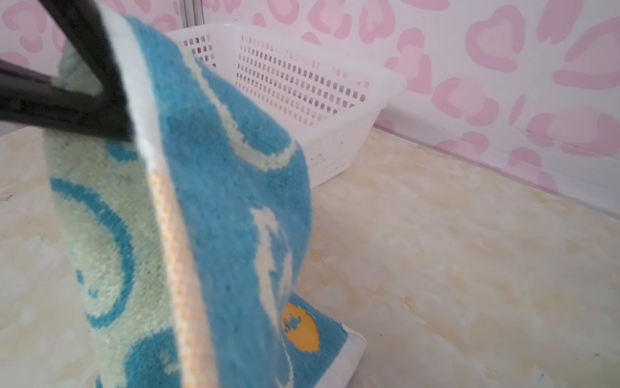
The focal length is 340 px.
Of pixel (501, 128) and pixel (592, 359), the more remote from the camera is pixel (501, 128).
In this image, the depth of pixel (548, 32) is roughly 0.39 m.
Pixel (339, 296) appears at a camera distance of 0.29 m.
Seen from the camera, pixel (541, 209) lies at a depth of 0.40 m.
The distance from the camera to pixel (585, 344) is 0.29 m.
Looking through the camera, pixel (513, 322) is about 0.30 m away.
Measured point to point, pixel (592, 359) and pixel (548, 32) are 0.28 m apart.
